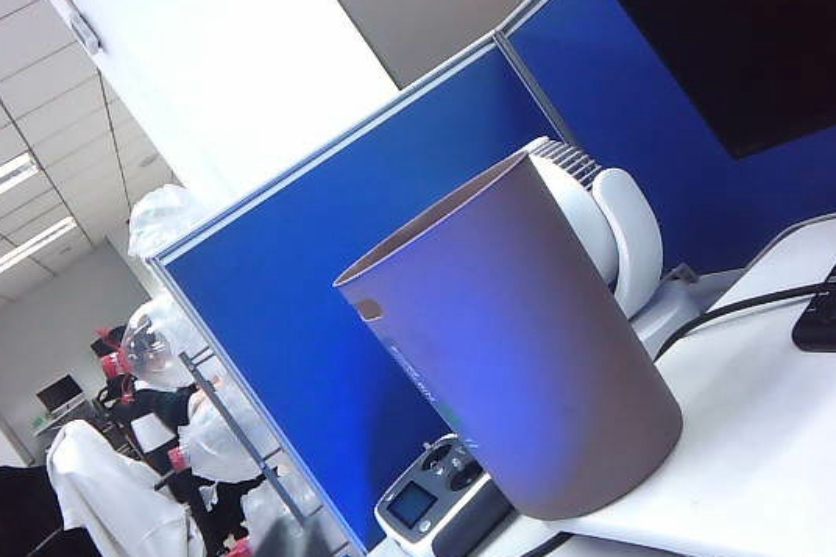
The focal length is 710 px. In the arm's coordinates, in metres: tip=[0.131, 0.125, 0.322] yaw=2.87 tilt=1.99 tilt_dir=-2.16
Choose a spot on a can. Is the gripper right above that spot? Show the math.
Can: at (517, 333)
Going straight down, the gripper lands: below the picture
Gap right in the picture ~ 0.078 m
Gap up in the picture ~ 0.428 m
Picture right, in the arm's axes = (cos(yaw), sin(yaw)) = (cos(2.87), sin(2.87)) = (-0.963, 0.268)
Picture up, in the arm's axes = (-sin(yaw), cos(yaw)) = (-0.268, -0.963)
Move = gap right * picture right + gap up * picture up = 0.078 * (-0.963, 0.268) + 0.428 * (-0.268, -0.963) = (-0.190, -0.391) m
Target = tip + move = (0.131, 0.125) + (-0.190, -0.391) = (-0.059, -0.266) m
Length of the move = sqrt((-0.190)**2 + (-0.391)**2) = 0.435 m
Lined up (within 0.02 m)? 0.435 >= 0.02, so no
